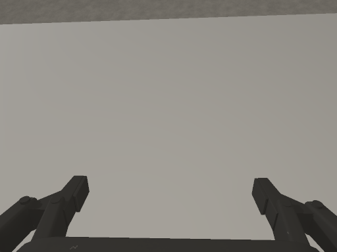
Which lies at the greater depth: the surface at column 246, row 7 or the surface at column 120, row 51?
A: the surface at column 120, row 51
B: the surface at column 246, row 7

B

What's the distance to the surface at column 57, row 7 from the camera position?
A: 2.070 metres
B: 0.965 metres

A

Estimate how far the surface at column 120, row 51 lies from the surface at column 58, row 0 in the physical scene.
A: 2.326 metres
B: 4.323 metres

A

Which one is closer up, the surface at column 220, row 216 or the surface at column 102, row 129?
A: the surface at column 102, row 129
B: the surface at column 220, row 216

B

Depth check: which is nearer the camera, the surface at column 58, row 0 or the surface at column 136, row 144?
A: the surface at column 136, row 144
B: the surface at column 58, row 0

A

